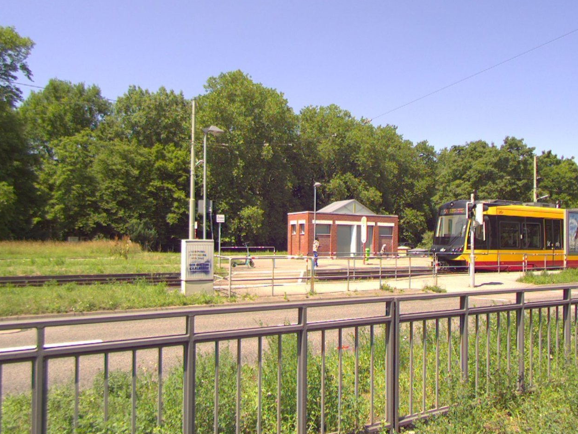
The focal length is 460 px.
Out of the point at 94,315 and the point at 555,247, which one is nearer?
the point at 94,315

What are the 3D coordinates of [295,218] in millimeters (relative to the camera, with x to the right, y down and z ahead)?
(532, 127, 33653)

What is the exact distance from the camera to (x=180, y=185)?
52377mm

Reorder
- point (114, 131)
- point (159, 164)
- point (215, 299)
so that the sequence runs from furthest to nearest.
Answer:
point (114, 131), point (159, 164), point (215, 299)

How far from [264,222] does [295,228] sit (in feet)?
104

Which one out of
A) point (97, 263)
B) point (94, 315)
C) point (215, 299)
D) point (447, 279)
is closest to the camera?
point (94, 315)

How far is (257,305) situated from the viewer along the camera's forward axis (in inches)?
440

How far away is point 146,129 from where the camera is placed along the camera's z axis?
58.8m

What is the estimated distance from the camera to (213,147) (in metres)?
55.8

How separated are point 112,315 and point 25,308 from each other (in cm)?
165

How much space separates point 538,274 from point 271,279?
10.7 m

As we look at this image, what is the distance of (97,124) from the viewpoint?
195ft

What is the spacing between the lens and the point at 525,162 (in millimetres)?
59048

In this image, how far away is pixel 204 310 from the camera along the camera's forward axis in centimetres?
1035

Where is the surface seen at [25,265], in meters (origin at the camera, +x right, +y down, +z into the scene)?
(-10.45, 1.85, 18.35)

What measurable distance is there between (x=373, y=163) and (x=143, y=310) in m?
65.1

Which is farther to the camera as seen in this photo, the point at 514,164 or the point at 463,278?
the point at 514,164

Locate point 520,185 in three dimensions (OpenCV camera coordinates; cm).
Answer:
(3062, -401, 5948)

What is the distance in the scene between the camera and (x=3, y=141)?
1677 inches

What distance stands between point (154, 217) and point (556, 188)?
58.9 meters

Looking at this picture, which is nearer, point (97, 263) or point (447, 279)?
point (447, 279)

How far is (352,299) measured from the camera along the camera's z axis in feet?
40.1

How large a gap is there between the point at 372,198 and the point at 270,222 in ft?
57.4
